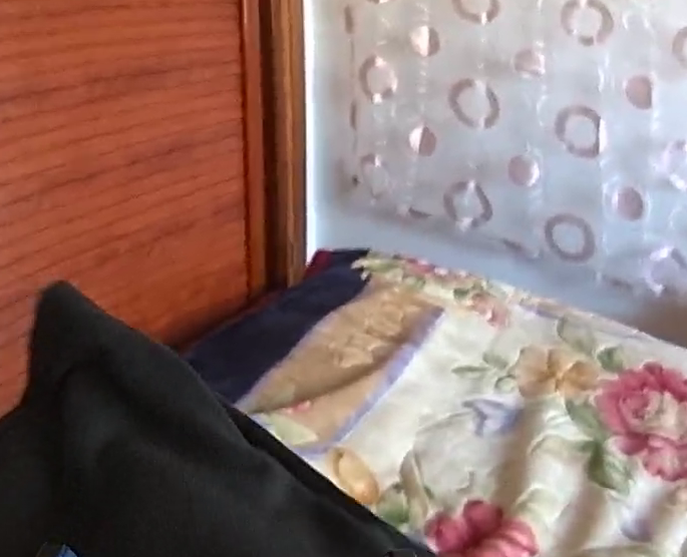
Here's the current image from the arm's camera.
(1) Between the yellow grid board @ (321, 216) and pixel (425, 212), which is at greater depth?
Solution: There isn't a yellow grid board in this view.
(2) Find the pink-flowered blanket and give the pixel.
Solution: (645, 477)
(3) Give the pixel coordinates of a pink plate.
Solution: I can't answer that: there isn't a pink plate in the photo.
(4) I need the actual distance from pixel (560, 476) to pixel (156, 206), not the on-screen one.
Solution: 67.0 cm
